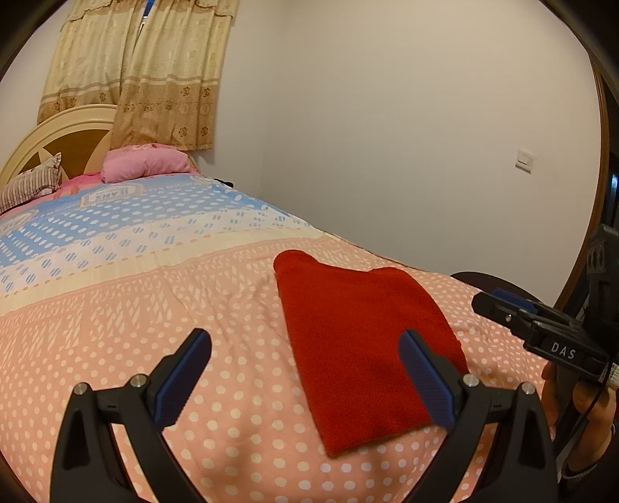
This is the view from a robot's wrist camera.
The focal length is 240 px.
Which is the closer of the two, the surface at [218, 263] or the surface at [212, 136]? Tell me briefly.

Should be the surface at [218, 263].

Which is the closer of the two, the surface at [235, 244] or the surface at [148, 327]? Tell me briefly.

Should be the surface at [148, 327].

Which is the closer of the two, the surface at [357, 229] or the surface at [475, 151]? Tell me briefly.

Should be the surface at [475, 151].

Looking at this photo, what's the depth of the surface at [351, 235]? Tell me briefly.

It's roughly 1.523 m from the lens.

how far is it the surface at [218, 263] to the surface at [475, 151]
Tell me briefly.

Straight line: 1.186 m.

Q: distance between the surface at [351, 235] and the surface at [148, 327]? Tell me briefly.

About 1.403 m.

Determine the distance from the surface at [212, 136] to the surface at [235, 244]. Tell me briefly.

Around 1.583 m.

